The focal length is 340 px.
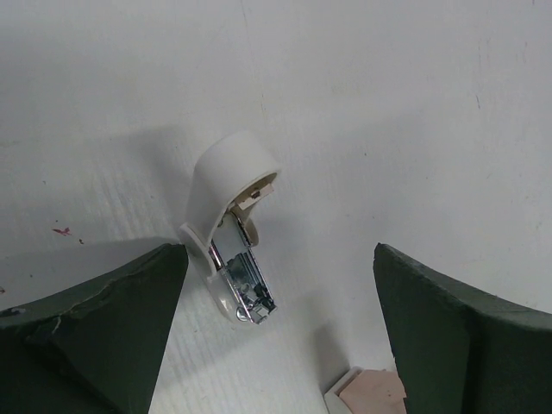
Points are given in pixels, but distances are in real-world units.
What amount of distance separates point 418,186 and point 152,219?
0.191 m

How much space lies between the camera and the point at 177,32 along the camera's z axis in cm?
14.6

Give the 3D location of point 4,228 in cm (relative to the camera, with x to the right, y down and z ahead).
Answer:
(-9.6, 0.7, 11.8)

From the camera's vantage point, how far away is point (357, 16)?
20.4cm

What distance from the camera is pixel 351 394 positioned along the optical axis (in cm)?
19.0

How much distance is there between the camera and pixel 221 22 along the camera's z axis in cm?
15.6

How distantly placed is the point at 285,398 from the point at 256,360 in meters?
0.035

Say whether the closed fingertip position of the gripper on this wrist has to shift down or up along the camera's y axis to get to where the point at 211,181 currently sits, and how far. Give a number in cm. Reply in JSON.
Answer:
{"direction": "up", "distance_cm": 2.6}

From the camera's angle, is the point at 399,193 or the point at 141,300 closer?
the point at 141,300

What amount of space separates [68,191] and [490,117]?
1.084 ft

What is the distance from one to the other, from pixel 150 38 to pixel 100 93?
0.032 m

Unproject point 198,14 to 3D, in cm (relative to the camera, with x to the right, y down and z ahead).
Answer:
(-3.5, -8.8, 15.0)

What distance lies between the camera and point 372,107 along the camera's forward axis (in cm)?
21.6

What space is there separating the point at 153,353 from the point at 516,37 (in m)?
0.398

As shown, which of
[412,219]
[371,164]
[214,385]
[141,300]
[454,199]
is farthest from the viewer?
[454,199]

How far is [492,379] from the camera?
0.066 m

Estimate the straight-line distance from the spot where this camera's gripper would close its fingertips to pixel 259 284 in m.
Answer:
0.021

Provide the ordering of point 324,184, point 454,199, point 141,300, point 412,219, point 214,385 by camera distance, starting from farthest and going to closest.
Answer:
point 454,199 > point 412,219 > point 324,184 > point 214,385 > point 141,300

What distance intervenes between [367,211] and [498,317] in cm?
15.2

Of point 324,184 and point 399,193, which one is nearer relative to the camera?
point 324,184

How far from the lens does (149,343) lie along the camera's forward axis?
11.3 cm

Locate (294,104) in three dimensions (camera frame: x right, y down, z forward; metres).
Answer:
(0.010, -0.057, 0.183)

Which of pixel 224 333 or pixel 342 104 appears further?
pixel 342 104

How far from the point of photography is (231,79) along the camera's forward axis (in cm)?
16.1

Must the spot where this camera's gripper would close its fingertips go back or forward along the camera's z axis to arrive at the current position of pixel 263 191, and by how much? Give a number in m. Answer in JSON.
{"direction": "back", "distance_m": 0.045}

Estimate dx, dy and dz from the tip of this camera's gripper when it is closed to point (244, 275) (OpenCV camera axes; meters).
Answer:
(-0.015, 0.012, 0.005)

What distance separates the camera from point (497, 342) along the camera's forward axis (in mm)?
64
